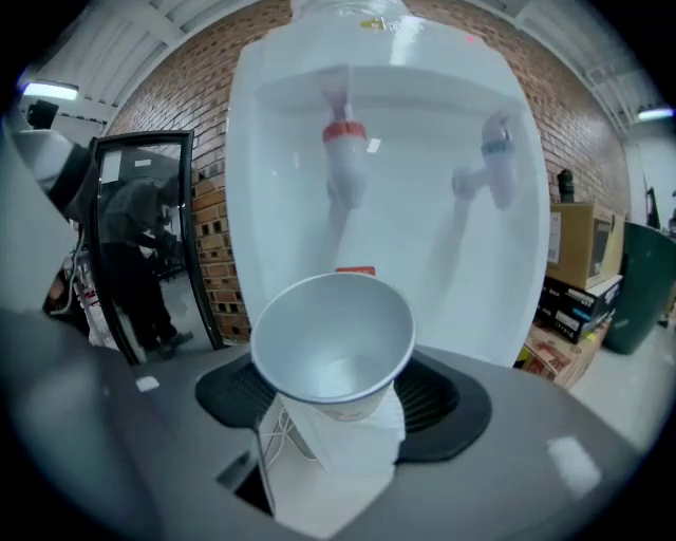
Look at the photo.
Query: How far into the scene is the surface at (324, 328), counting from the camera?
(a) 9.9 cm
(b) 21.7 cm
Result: a
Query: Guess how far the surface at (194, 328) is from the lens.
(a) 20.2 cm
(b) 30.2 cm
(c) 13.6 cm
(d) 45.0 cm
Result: d
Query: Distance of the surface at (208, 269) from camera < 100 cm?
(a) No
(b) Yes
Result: b
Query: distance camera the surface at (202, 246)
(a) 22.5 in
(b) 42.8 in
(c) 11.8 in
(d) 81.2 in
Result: a
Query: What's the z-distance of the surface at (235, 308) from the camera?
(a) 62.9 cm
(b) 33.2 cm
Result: a
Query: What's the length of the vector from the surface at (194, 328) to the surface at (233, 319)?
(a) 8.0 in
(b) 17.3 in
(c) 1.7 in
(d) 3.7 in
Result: a
